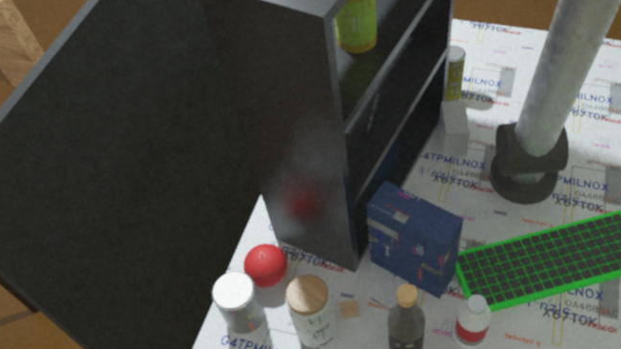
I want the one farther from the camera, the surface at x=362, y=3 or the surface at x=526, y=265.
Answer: the surface at x=526, y=265
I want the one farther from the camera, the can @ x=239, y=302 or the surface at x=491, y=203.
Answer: the surface at x=491, y=203
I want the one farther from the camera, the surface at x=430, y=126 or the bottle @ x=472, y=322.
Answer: the surface at x=430, y=126
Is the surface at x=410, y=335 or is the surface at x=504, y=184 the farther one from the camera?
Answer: the surface at x=504, y=184
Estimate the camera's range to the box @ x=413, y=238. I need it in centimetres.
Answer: 100.4 centimetres
